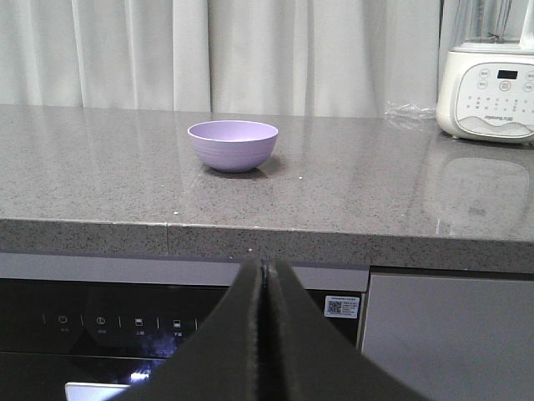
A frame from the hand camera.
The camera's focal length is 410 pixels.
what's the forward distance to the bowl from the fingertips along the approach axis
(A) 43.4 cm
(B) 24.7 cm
(A) 43.4 cm
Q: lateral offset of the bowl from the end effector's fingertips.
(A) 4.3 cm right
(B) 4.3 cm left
(B) 4.3 cm left
